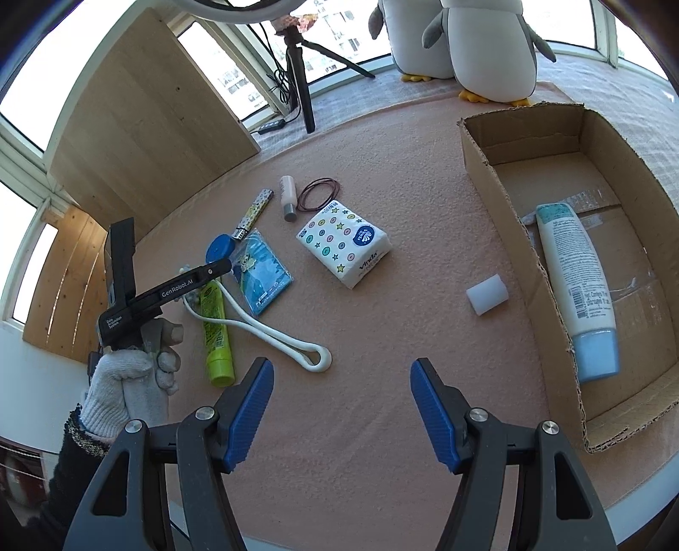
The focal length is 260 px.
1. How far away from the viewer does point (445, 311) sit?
roughly 190 millimetres
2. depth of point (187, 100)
roughly 305 millimetres
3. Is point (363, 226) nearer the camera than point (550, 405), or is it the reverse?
point (550, 405)
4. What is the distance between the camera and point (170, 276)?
roughly 396 millimetres
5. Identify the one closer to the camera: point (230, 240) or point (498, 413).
point (498, 413)
